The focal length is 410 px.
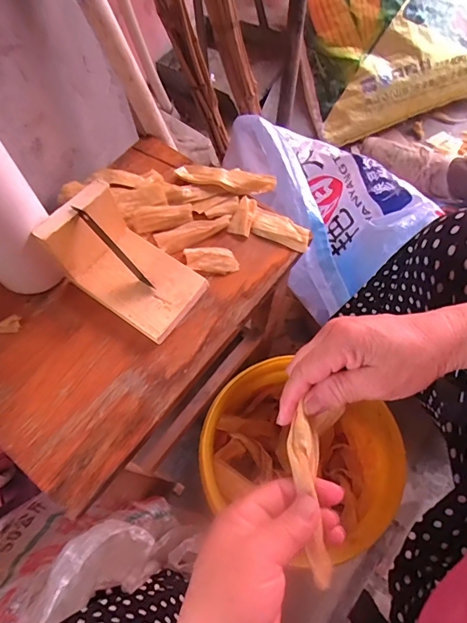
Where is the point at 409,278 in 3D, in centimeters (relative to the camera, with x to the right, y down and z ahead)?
(19.6, -3.7, 46.1)

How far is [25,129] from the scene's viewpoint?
1.320 ft

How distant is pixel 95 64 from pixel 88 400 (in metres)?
0.37

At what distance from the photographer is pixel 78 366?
0.38 metres

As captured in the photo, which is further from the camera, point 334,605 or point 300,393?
point 334,605

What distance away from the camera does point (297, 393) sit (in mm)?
296

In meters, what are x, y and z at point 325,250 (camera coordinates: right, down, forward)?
(0.133, -0.088, 0.601)

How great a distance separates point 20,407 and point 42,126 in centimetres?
28.0

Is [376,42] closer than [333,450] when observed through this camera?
No

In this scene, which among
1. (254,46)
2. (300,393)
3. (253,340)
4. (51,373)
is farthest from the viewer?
(254,46)

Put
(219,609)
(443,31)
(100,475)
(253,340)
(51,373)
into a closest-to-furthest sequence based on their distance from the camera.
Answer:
(219,609) → (100,475) → (51,373) → (253,340) → (443,31)

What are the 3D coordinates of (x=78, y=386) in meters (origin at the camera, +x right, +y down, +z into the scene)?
(-0.138, 0.067, 0.371)

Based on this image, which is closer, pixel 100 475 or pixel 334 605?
pixel 100 475

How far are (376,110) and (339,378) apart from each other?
89.3 centimetres

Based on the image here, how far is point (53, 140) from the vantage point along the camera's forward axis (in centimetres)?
44.3

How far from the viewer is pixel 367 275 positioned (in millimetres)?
594

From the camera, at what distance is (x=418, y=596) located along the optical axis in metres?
0.38

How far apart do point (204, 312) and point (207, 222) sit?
10.0 cm

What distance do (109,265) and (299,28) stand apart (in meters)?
0.64

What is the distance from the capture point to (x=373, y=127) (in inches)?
39.18

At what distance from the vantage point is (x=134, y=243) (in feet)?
1.34

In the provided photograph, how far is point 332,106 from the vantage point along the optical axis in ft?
3.25

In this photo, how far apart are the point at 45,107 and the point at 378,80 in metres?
0.81
